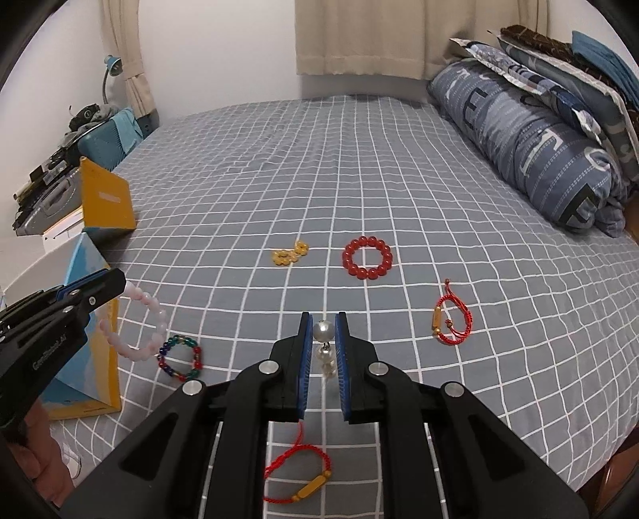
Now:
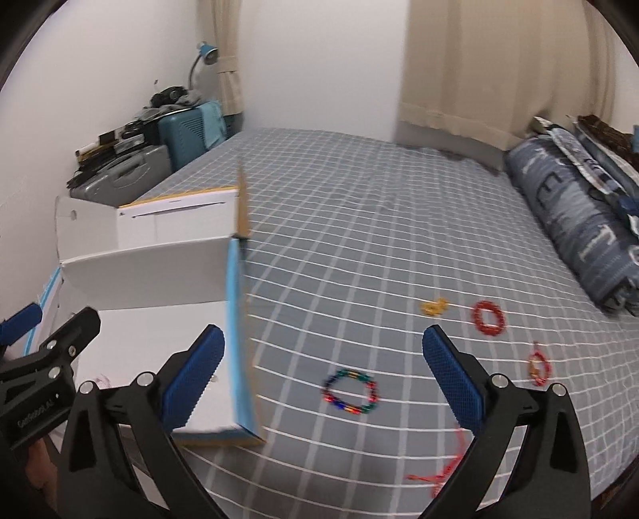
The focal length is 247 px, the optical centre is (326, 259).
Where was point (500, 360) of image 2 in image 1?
[377, 311]
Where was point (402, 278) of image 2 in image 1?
[261, 230]
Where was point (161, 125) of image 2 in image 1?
[80, 146]
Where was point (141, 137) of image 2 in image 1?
[63, 163]
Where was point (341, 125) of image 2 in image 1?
[246, 96]
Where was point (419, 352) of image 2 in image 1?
[255, 310]
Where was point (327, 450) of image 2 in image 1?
hidden
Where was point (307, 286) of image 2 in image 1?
[164, 260]
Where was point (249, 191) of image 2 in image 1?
[149, 184]
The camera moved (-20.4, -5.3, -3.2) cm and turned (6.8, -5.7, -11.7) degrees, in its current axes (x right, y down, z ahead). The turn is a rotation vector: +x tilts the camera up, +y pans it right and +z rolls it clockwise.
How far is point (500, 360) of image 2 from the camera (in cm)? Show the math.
Same point in image 1: (377, 311)
Lens distortion: too large to triangulate
Estimated depth: about 29.3 cm
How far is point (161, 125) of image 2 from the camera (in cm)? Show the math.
Same point in image 1: (80, 146)
Lens distortion: too large to triangulate
Estimated depth: about 78.2 cm
